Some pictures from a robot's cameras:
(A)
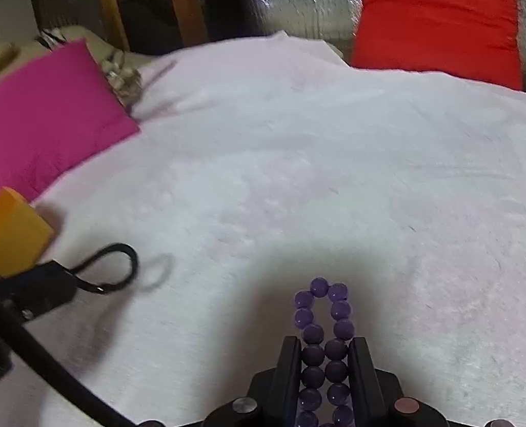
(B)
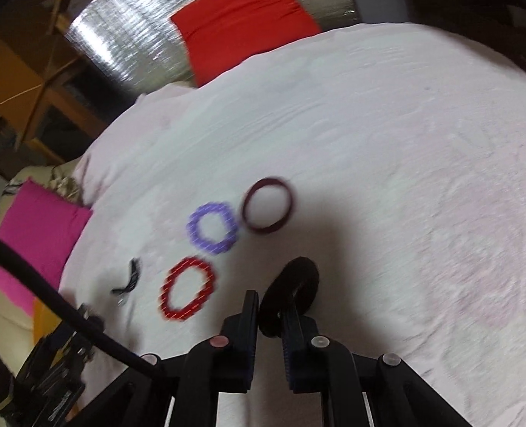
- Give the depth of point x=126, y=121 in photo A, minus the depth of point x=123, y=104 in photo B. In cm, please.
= -25.6
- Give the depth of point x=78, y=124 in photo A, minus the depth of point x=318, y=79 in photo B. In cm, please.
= 25.3
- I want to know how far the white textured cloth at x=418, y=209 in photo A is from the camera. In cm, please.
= 21.7
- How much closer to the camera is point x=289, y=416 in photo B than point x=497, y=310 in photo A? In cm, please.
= 4.2
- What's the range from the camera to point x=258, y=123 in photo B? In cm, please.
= 26.6
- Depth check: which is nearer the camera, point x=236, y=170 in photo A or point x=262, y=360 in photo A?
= point x=262, y=360 in photo A
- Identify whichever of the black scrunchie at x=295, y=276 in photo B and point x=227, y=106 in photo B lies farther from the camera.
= point x=227, y=106 in photo B
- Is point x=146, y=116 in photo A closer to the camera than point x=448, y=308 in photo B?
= No.
